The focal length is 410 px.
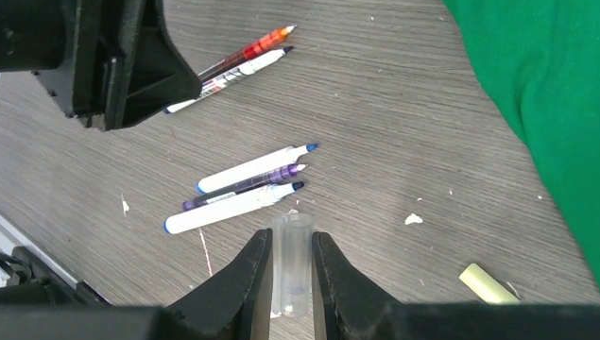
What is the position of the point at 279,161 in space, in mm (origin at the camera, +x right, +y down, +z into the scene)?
(-15, -5, 290)

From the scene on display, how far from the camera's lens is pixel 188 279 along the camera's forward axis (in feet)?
1.118

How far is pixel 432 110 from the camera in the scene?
0.242 meters

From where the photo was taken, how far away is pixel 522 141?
0.684ft

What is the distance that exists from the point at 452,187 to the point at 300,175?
0.103m

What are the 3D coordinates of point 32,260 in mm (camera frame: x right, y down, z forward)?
(-312, 105, 467)

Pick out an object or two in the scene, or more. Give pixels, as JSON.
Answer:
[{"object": "clear pen cap", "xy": [293, 266]}]

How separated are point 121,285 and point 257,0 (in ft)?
0.947

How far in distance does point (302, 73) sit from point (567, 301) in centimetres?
21.0

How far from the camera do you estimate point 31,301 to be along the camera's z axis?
1.347ft

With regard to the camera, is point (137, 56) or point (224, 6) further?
point (224, 6)

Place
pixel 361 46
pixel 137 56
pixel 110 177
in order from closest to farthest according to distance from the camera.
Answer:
pixel 137 56 < pixel 361 46 < pixel 110 177

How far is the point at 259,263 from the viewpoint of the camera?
0.107m

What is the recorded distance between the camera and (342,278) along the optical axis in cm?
9.6

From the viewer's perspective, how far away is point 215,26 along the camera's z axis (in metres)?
0.341

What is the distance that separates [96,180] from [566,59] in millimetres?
409

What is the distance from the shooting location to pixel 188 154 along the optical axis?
349 millimetres

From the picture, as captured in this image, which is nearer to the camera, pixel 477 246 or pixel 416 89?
pixel 477 246
